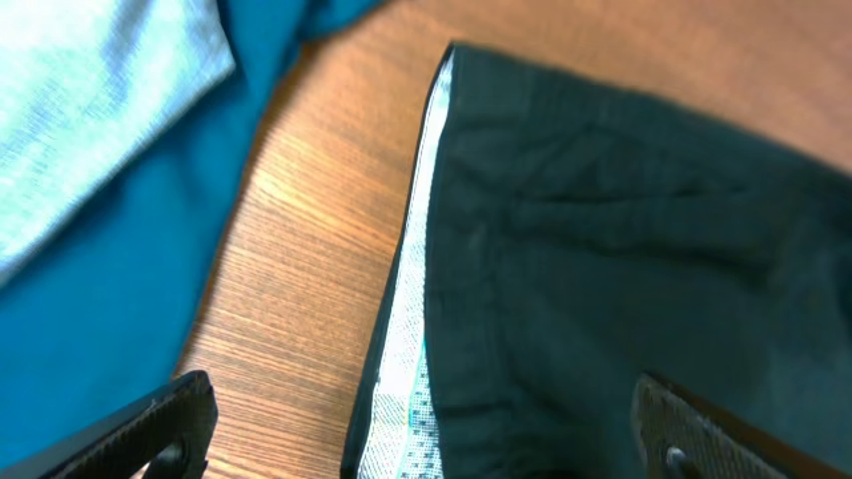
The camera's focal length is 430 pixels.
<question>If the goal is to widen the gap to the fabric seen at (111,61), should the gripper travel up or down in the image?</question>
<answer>Down</answer>
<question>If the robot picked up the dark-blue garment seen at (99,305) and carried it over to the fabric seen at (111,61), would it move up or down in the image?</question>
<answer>Up</answer>
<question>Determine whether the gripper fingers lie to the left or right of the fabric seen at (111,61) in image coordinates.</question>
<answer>Right</answer>
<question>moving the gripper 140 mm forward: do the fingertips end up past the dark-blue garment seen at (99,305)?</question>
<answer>Yes</answer>
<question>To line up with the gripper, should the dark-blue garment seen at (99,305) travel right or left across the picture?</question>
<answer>Right</answer>
